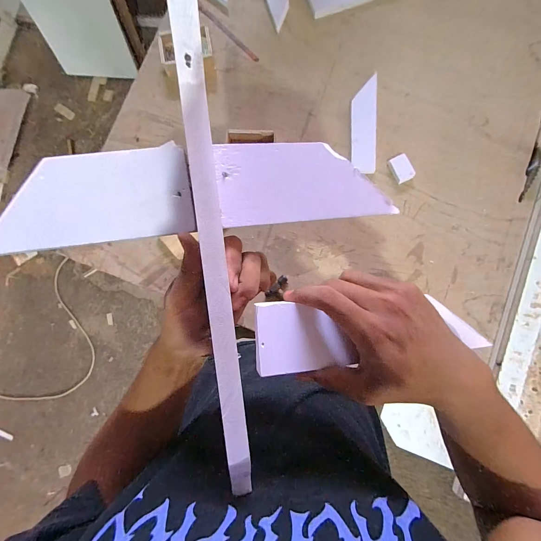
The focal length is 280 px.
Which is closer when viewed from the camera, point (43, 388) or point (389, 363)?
point (389, 363)

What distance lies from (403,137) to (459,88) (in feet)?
0.60

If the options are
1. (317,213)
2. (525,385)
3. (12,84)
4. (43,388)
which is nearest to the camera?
(317,213)

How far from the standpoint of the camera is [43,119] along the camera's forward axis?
1.56 metres

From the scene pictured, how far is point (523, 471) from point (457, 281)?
1.541 ft

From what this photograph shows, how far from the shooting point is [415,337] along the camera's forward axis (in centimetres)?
22.6

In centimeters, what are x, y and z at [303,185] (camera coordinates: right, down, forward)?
(3.1, -7.9, 26.2)

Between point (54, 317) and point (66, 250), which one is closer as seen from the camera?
point (66, 250)

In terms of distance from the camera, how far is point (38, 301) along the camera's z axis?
1.48 m

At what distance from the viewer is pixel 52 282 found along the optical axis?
58.27 inches

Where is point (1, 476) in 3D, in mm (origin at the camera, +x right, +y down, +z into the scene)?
(-1410, 1080, 1472)

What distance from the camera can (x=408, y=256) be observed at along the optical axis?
2.176ft

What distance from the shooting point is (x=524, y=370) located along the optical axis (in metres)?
0.58

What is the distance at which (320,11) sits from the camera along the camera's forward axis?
73.8 cm

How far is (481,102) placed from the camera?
0.69m

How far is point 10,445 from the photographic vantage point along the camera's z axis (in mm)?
1454

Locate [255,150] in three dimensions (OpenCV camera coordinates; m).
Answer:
(-0.013, -0.105, 0.247)

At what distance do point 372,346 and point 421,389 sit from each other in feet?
0.20

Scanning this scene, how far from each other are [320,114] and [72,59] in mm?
1591

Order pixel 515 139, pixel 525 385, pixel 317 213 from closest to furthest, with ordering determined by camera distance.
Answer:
pixel 317 213, pixel 525 385, pixel 515 139

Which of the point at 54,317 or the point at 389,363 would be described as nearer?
the point at 389,363

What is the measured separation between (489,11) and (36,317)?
2143mm

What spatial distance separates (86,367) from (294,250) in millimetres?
1352
